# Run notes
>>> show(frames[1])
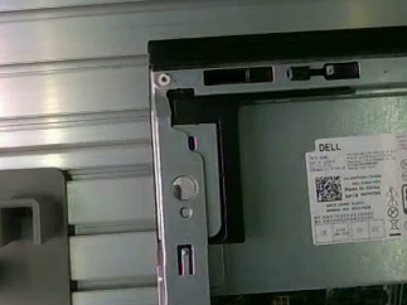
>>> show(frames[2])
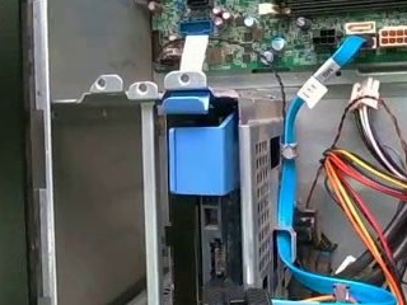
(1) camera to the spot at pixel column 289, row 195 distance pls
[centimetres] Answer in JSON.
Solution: {"value_cm": 26.7}
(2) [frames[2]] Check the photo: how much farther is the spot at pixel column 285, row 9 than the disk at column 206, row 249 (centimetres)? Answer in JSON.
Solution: {"value_cm": 10.8}
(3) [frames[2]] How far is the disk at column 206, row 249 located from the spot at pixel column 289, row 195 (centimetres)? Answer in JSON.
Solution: {"value_cm": 8.0}
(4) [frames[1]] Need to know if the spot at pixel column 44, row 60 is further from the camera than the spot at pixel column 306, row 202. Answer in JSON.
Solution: {"value": true}
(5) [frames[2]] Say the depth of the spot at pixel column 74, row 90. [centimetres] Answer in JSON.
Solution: {"value_cm": 27.0}
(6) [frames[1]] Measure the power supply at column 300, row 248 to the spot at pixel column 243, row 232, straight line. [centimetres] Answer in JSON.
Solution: {"value_cm": 2.8}
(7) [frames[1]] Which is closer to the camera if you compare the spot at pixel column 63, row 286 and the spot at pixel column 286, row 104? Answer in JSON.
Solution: {"value": "spot at pixel column 286, row 104"}
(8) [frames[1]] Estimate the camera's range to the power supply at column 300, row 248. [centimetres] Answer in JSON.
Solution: {"value_cm": 20.6}
